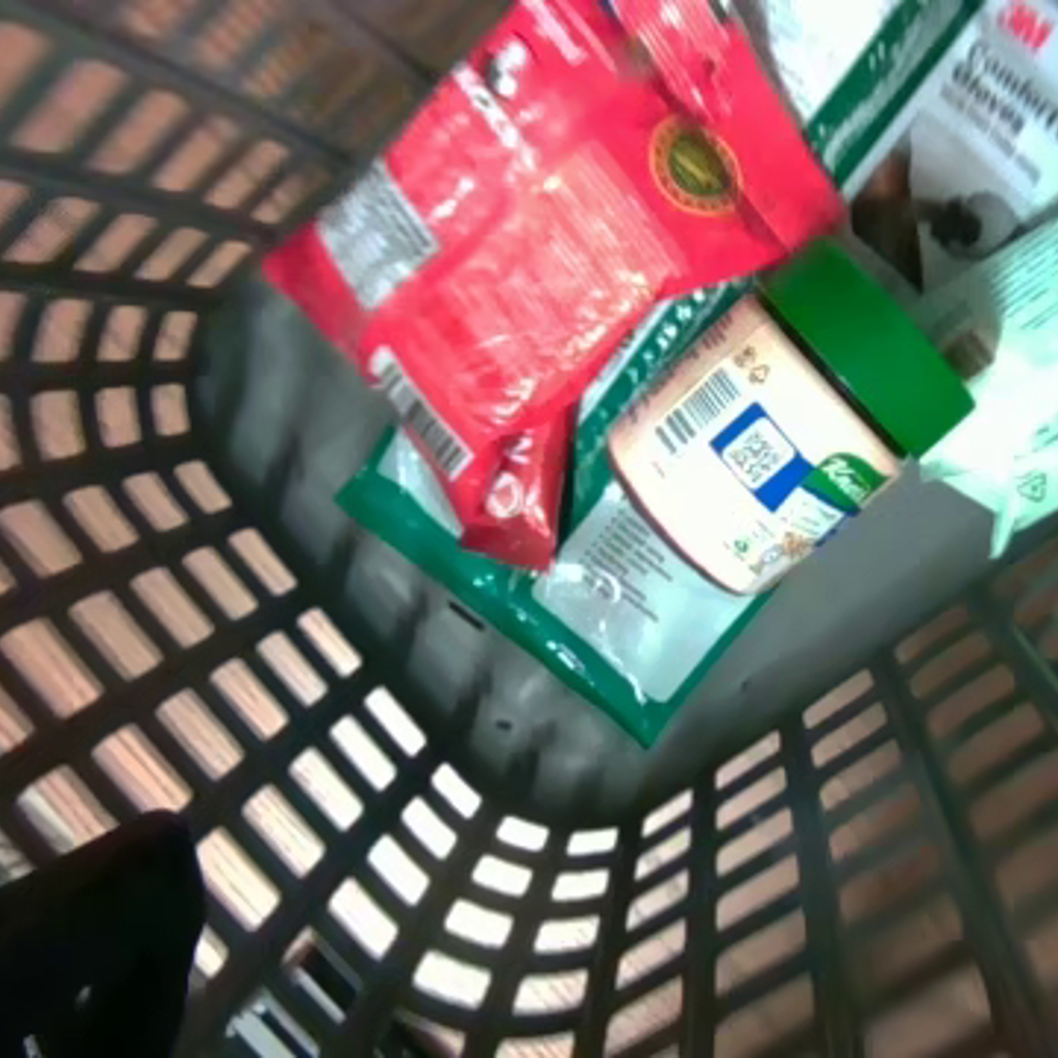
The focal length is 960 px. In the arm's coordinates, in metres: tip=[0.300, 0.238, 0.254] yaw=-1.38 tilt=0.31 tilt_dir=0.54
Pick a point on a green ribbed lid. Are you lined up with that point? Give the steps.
Green ribbed lid: pixel (824, 295)
Where the gripper would land: (708, 559)
Offset right in the image ≈ 0.027 m
Offset up in the image ≈ 0.068 m
Image right, in the arm's axes = (cos(yaw), sin(yaw)) = (cos(-1.38), sin(-1.38)) = (0.190, -0.982)
Image up, in the arm's axes = (-sin(yaw), cos(yaw)) = (0.982, 0.190)
Move = offset right * image right + offset up * image up = 0.027 * (0.190, -0.982) + 0.068 * (0.982, 0.190) = (0.072, -0.014) m
Target = tip + move = (0.300, 0.238) + (0.072, -0.014) = (0.372, 0.224) m
Distance to move = sqrt(0.072^2 + (-0.014)^2) = 0.073 m
Lined up (within 0.02 m)? 0.073 >= 0.02, so no
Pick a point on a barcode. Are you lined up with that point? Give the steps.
Barcode: pixel (706, 401)
Where the gripper would land: (708, 559)
Offset right in the image ≈ -0.001 m
Offset up in the image ≈ 0.041 m
Image right, in the arm's axes = (cos(yaw), sin(yaw)) = (cos(-1.38), sin(-1.38)) = (0.190, -0.982)
Image up, in the arm's axes = (-sin(yaw), cos(yaw)) = (0.982, 0.190)
Move = offset right * image right + offset up * image up = -0.001 * (0.190, -0.982) + 0.041 * (0.982, 0.190) = (0.040, 0.009) m
Target = tip + move = (0.300, 0.238) + (0.040, 0.009) = (0.340, 0.247) m
Distance to move = sqrt(0.040^2 + 0.009^2) = 0.041 m
Lined up (within 0.02 m)? 0.041 >= 0.02, so no
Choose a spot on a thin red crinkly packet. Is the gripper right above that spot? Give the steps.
Thin red crinkly packet: pixel (589, 186)
Where the gripper would land: (708, 559)
Offset right in the image ≈ -0.036 m
Offset up in the image ≈ 0.099 m
Image right, in the arm's axes = (cos(yaw), sin(yaw)) = (cos(-1.38), sin(-1.38)) = (0.190, -0.982)
Image up, in the arm's axes = (-sin(yaw), cos(yaw)) = (0.982, 0.190)
Move = offset right * image right + offset up * image up = -0.036 * (0.190, -0.982) + 0.099 * (0.982, 0.190) = (0.090, 0.054) m
Target = tip + move = (0.300, 0.238) + (0.090, 0.054) = (0.390, 0.292) m
Distance to move = sqrt(0.090^2 + 0.054^2) = 0.105 m
Lined up (within 0.02 m)? 0.105 >= 0.02, so no
